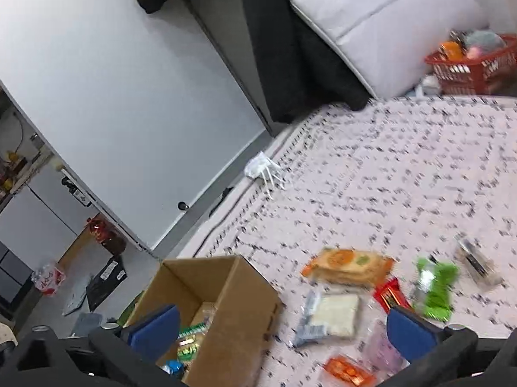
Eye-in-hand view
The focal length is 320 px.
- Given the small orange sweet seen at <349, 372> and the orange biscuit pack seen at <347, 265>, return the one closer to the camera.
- the small orange sweet
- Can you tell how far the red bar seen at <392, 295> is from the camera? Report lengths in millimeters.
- 299 millimeters
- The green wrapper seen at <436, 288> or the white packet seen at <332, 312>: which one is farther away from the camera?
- the white packet
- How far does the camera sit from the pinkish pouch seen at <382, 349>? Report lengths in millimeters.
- 262 millimeters
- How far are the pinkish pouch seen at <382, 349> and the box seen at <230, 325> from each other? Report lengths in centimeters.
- 14.8 centimeters
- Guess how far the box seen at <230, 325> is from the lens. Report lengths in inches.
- 12.2 inches
